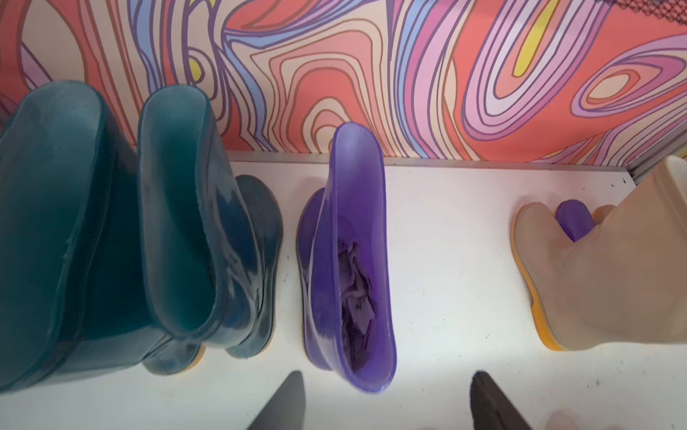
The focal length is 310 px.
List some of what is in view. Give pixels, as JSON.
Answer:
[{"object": "paper-stuffed purple boot", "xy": [354, 253]}]

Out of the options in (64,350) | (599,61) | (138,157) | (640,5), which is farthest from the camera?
(599,61)

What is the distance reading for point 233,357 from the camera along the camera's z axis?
41.2 cm

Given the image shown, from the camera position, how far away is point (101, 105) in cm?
22.1

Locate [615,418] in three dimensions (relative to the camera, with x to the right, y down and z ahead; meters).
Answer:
(0.402, 0.281, 0.412)

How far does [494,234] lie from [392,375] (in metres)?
0.439

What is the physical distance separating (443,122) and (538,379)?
1.373ft

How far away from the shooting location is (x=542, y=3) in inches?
15.37

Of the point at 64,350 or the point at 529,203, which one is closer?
the point at 64,350

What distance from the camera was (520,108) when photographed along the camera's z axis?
1.757ft

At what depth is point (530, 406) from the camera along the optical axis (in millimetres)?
411

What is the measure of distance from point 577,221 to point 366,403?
0.456 meters

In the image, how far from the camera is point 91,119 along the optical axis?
0.234 m

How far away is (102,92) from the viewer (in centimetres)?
48.1

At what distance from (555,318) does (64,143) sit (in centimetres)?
56.4

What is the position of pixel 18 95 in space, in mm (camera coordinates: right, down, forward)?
(-422, -148, 479)

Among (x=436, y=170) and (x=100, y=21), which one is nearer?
(x=100, y=21)

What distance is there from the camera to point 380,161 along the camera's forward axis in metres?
0.228
